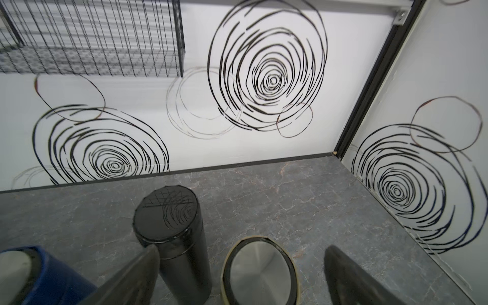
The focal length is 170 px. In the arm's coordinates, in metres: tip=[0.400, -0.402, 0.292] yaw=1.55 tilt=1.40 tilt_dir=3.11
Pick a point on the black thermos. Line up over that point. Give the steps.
Black thermos: pixel (171, 238)
Going straight down, the gripper lands at: (236, 289)
Error right in the image: about -0.060 m
Error up in the image: about 0.035 m
Image right, in the arm's axes = (cos(yaw), sin(yaw)) = (cos(1.55), sin(1.55)) = (0.021, 1.000)
Image up, in the arm's axes = (-sin(yaw), cos(yaw)) = (-1.000, 0.021)
Move = error right * image right + error up * image up = -0.060 * (0.021, 1.000) + 0.035 * (-1.000, 0.021) = (-0.036, -0.059) m
Target = tip + move = (0.400, -0.402) + (-0.036, -0.059) = (0.364, -0.461) m
Length of the move = sqrt((-0.036)^2 + (-0.059)^2) = 0.069 m
Lined up before the move (within 0.02 m)? 0.069 >= 0.02, so no
